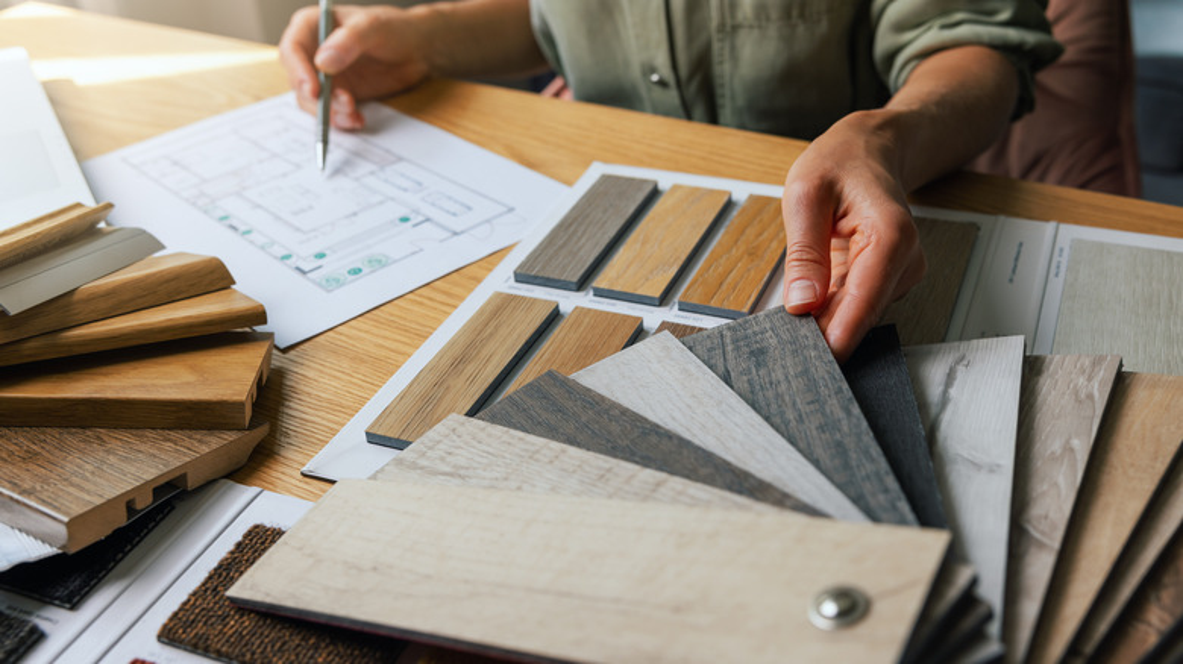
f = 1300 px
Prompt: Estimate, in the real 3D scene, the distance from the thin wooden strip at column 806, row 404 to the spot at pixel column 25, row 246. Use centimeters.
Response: 44.6

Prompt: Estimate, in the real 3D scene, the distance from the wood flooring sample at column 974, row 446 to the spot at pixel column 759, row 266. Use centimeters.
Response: 26.1

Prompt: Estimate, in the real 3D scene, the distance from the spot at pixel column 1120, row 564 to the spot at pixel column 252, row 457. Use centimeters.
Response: 44.4

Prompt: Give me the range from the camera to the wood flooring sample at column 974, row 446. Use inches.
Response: 24.1

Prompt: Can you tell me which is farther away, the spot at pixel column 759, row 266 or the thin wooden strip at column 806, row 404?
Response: spot at pixel column 759, row 266

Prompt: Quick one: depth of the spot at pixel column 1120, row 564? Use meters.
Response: 0.559

